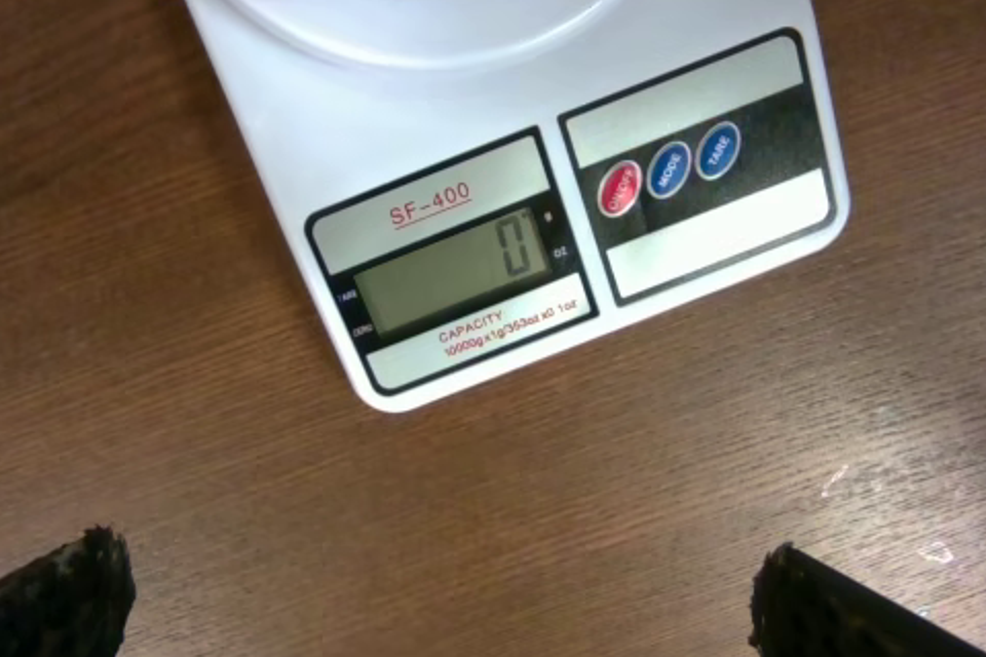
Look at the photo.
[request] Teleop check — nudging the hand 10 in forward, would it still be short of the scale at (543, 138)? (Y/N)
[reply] N
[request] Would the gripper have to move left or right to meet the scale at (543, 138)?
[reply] right
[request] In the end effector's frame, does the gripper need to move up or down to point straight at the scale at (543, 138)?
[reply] up
